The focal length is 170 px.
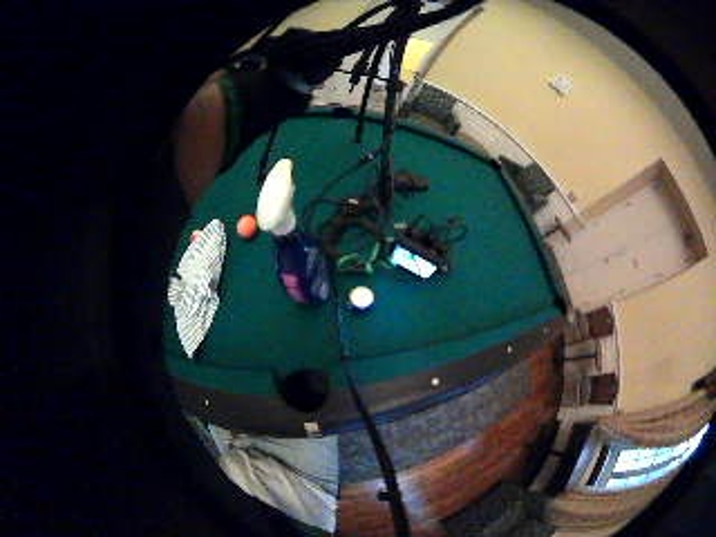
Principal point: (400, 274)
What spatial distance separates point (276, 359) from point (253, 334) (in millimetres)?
81

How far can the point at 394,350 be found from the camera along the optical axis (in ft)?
1.281

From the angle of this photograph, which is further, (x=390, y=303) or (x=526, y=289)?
(x=526, y=289)

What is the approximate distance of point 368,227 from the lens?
0.475 m

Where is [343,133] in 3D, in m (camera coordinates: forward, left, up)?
(0.697, 0.305, 0.754)

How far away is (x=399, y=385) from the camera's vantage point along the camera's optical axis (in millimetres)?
373

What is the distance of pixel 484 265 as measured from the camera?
1.922 feet

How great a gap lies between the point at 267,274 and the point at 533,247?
3.809 ft

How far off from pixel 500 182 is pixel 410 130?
0.684 meters

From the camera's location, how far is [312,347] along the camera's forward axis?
1.100 ft

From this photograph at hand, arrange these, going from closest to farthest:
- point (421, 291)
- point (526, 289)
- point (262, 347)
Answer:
point (262, 347)
point (421, 291)
point (526, 289)

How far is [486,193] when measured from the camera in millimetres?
816

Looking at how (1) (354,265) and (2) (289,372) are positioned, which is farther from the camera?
(1) (354,265)

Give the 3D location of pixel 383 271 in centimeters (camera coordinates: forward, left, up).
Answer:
(46.2, 4.6, 0.7)

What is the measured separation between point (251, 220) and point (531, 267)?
3.638ft

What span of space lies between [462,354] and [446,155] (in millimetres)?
1046

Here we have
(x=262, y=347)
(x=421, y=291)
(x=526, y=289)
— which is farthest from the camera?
(x=526, y=289)

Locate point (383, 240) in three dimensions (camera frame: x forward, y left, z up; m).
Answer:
(0.484, 0.049, 0.098)

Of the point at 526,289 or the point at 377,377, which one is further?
the point at 526,289

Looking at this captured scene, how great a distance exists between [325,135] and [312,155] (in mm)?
222

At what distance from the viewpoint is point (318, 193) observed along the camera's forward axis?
50.2cm

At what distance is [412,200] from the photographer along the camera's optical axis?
1.985 ft

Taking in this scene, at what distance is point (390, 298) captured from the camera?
43.9cm
